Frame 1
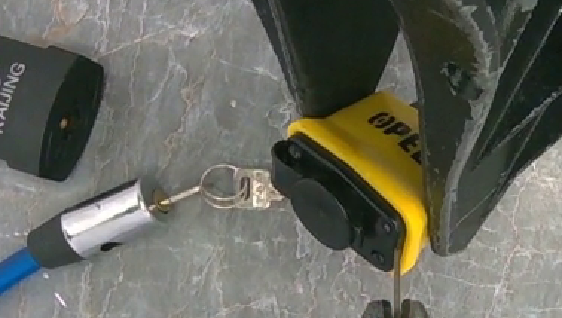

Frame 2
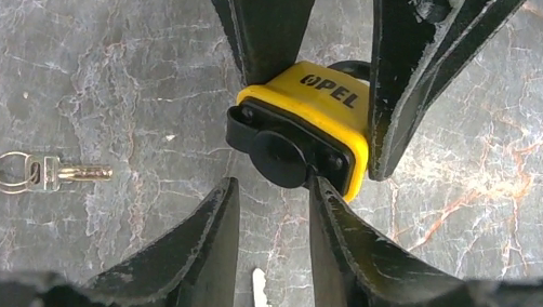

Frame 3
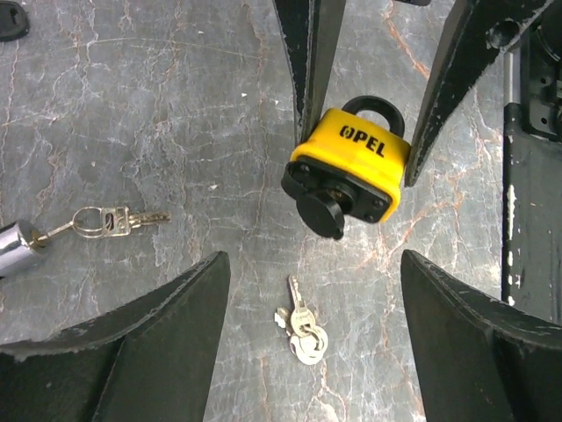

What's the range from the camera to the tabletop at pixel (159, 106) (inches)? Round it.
11
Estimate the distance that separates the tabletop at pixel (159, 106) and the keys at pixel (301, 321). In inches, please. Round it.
7
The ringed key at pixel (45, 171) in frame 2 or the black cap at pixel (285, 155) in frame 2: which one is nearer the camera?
black cap
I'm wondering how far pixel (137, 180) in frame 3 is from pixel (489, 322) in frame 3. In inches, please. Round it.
9
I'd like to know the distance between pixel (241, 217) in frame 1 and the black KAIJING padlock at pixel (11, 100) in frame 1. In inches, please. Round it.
4
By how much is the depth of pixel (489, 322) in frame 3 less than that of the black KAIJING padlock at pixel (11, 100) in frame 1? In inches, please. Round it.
9
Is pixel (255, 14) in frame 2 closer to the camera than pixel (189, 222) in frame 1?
yes
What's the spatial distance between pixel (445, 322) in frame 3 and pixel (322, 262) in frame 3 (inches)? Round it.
7
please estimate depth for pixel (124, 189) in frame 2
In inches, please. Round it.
9
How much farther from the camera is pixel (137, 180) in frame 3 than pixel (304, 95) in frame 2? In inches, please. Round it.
4
